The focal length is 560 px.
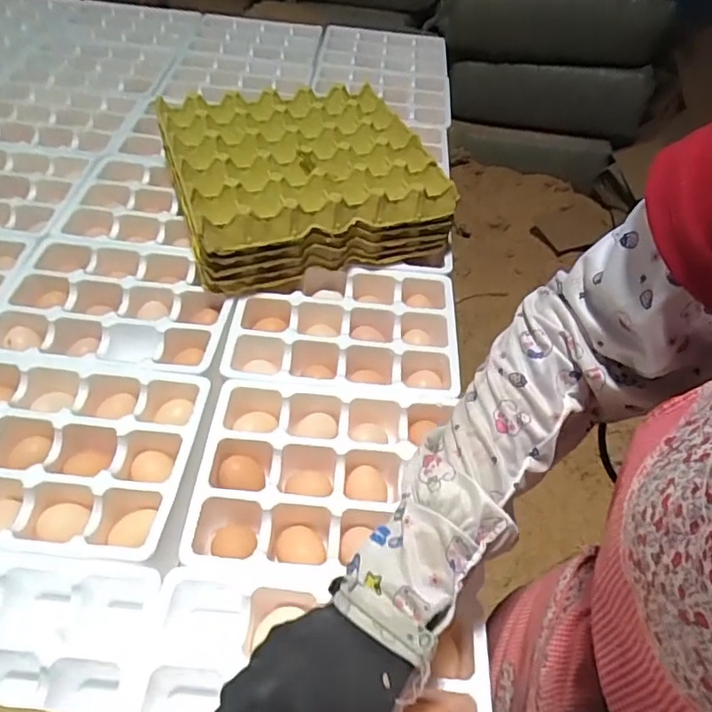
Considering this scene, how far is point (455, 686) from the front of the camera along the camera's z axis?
0.395 m

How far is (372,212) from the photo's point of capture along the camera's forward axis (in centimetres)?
63.5

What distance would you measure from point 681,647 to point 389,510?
319 millimetres

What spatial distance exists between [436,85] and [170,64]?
0.518m

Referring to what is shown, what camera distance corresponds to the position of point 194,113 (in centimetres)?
71.6

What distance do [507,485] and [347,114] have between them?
0.603 metres

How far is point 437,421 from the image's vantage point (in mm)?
564

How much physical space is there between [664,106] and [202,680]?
8.631ft

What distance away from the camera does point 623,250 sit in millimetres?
298

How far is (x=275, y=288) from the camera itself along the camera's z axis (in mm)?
651

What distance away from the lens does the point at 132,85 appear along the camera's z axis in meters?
1.019

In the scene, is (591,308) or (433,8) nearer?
(591,308)

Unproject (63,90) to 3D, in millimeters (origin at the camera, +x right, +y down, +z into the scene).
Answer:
(-507, -460, 979)

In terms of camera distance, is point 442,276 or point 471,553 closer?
point 471,553

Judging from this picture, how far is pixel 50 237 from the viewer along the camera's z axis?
0.695 m

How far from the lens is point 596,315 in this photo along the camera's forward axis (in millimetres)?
319

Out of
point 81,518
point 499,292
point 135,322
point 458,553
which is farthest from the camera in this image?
point 499,292

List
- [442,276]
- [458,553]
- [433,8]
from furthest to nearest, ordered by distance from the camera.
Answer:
[433,8] → [442,276] → [458,553]

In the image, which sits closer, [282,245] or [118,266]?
[282,245]

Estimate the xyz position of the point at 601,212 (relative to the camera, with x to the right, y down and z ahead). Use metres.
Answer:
(0.899, -0.523, 2.067)

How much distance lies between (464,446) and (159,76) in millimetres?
1022

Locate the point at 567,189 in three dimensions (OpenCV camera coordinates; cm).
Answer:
(80.8, -63.9, 216.2)

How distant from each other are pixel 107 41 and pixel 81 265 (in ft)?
2.350
